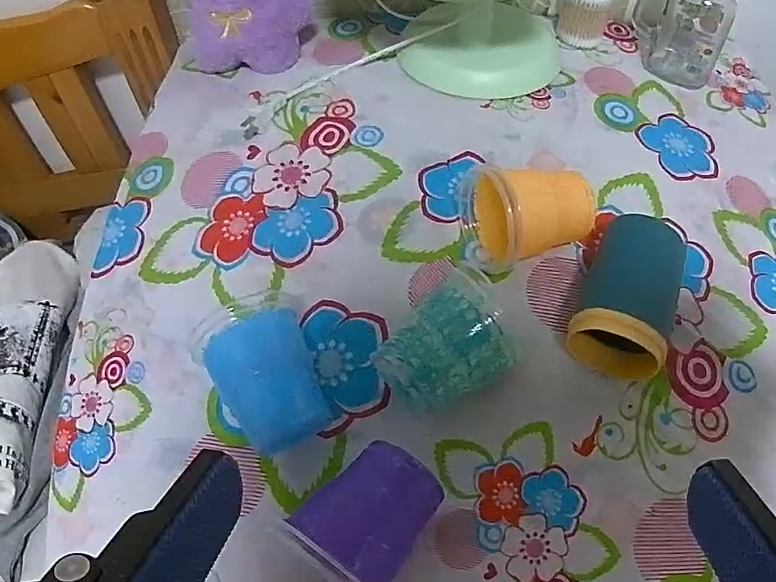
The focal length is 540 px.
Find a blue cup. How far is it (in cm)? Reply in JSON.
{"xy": [254, 352], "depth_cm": 28.9}
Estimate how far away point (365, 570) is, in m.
0.233
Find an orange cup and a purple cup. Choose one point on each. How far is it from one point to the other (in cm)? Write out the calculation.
Orange cup: at (516, 213), depth ≈ 34.3 cm
Purple cup: at (360, 525), depth ≈ 24.5 cm
Difference across the image ≈ 18.7 cm
Depth difference = 34.3 − 24.5 = 9.8 cm
Total distance = √(difference across the image² + depth difference²) = √(18.7² + 9.8²) = 21.1 cm
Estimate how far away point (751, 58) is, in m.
0.655
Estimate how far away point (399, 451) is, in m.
0.279
